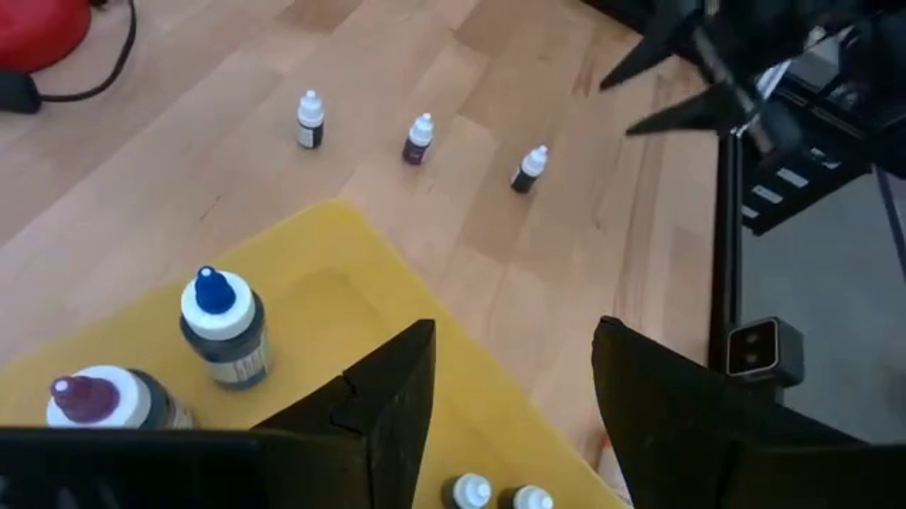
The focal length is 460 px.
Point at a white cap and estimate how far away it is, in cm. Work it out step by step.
Pixel: (470, 487)
Edge pixels: (453, 491), (490, 491)
Size in pixels = 490 - 453 = 37 px
Physical size ≈ 2.0 cm
Depth = focal length × physical size / size in pixels = 460 × 2.0 / 37 = 24.9 cm
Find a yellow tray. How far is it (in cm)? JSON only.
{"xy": [344, 296], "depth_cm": 31.0}
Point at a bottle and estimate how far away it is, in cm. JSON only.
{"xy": [221, 320], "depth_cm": 18.7}
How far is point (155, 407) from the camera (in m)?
0.182
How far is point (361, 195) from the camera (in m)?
0.353
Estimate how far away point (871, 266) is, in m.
2.014
